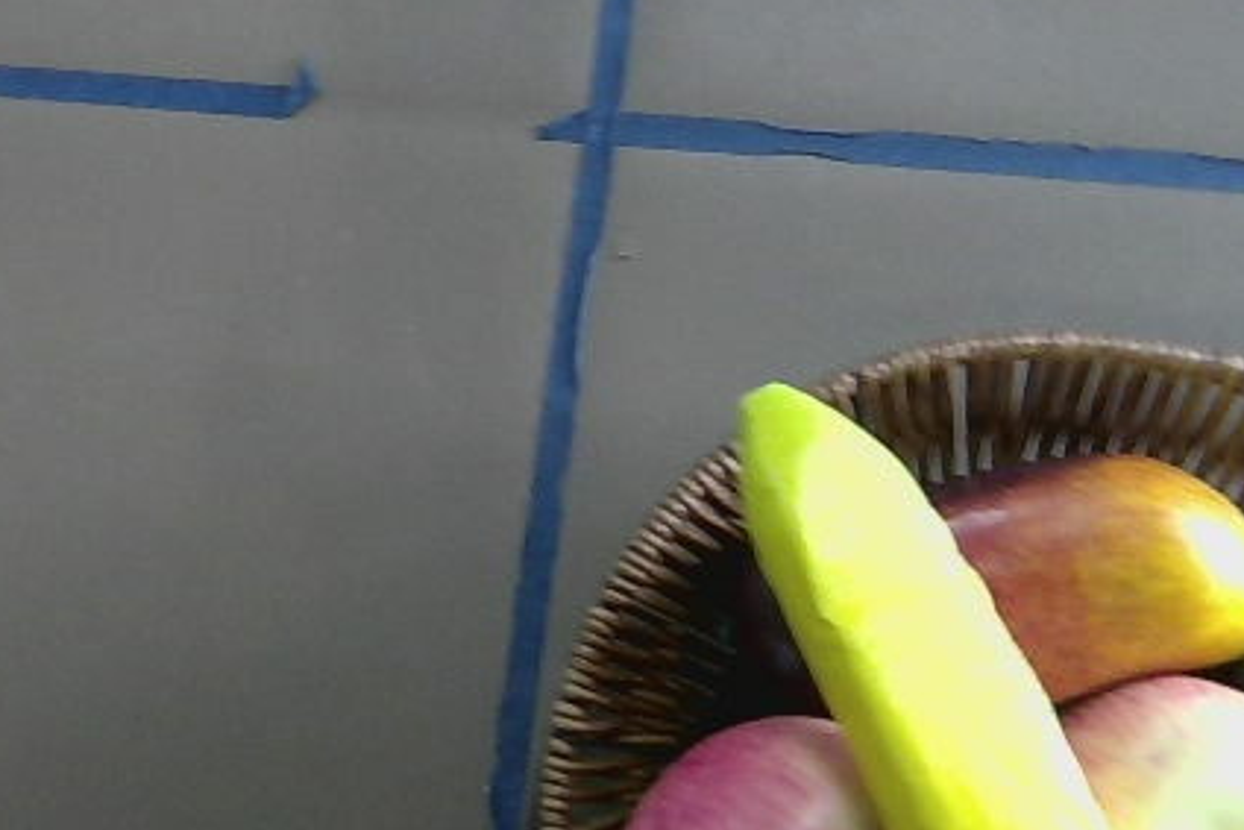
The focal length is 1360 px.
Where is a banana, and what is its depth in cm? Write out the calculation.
Pixel: (996, 825)
Edge pixels: (874, 803), (1063, 738)
Span in pixels = sqrt((1063 - 874)^2 + (803 - 738)^2) = 200 px
Actual span: about 3.8 cm
Depth = focal length * actual span / span in pixels = 1360 * 3.8 / 200 = 25.8 cm
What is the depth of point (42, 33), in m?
0.42
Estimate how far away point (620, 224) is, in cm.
38.7
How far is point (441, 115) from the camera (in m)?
0.40
